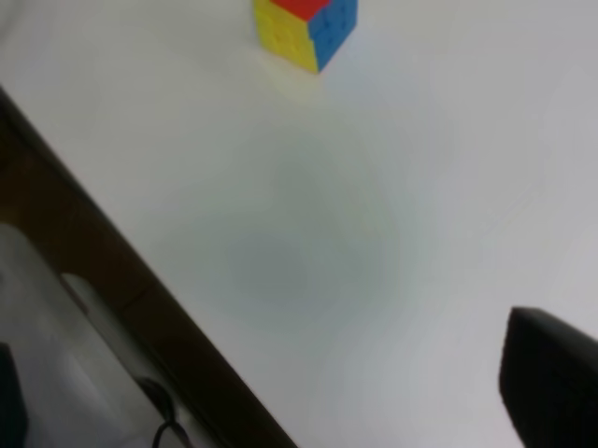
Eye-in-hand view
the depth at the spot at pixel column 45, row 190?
129.1 cm.
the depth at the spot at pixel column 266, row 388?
34.1 cm.
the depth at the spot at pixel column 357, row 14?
42.9 cm.
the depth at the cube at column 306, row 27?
38.0 cm.
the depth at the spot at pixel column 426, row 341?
34.6 cm.
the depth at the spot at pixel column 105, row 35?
44.5 cm.
